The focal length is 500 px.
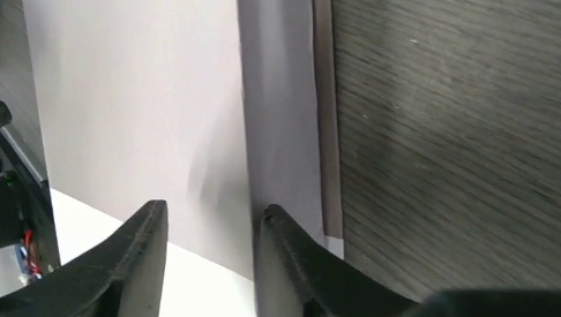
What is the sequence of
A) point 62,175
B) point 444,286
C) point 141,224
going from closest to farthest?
point 141,224 → point 444,286 → point 62,175

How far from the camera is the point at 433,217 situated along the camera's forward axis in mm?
147

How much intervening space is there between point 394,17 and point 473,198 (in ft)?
0.176

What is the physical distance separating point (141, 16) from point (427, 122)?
96 mm

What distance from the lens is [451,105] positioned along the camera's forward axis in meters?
0.137

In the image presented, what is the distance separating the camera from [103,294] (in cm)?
7.6

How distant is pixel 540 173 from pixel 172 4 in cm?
10.9

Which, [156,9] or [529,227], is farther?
[156,9]

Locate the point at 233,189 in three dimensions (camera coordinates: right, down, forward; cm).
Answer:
(-1.4, 0.9, 14.2)

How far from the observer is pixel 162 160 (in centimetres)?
16.9

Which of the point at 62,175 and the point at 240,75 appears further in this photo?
the point at 62,175

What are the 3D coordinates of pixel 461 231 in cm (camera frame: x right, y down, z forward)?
(4.8, 2.0, 14.2)

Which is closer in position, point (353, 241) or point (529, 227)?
point (529, 227)

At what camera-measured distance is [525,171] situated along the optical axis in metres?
0.127

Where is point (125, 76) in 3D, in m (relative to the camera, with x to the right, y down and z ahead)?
(-0.057, -0.030, 0.177)

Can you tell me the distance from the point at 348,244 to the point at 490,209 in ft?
0.167

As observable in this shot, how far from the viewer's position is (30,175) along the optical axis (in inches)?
15.99

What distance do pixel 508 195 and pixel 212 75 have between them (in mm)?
82

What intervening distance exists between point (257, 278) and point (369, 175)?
48 millimetres

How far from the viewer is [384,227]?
160 millimetres

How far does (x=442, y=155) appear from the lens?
14.2cm

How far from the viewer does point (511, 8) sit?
12.2 cm

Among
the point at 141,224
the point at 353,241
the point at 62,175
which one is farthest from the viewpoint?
the point at 62,175
